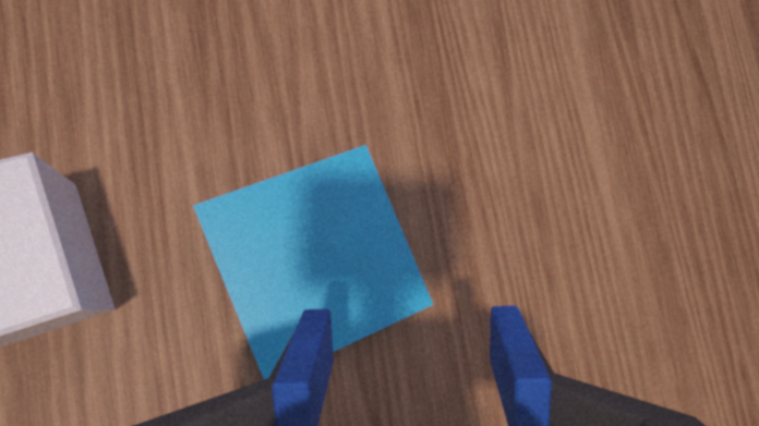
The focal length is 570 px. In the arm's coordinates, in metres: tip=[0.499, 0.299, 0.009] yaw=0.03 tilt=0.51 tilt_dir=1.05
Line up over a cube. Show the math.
Cube: at (19, 255)
Going straight down, the gripper lands at: (352, 326)
Offset right in the picture ≈ -0.094 m
Offset up in the picture ≈ 0.021 m
Picture right, in the arm's axes = (cos(yaw), sin(yaw)) = (cos(0.03), sin(0.03)) = (1.000, 0.030)
Picture up, in the arm's axes = (-sin(yaw), cos(yaw)) = (-0.030, 1.000)
Move = offset right * picture right + offset up * picture up = -0.094 * (1.000, 0.030) + 0.021 * (-0.030, 1.000) = (-0.095, 0.018) m
Target = tip + move = (0.499, 0.299) + (-0.095, 0.018) = (0.404, 0.317) m
Length of the move = sqrt((-0.095)^2 + 0.018^2) = 0.097 m
Lined up before the move (within 0.02 m)? 0.097 >= 0.02, so no
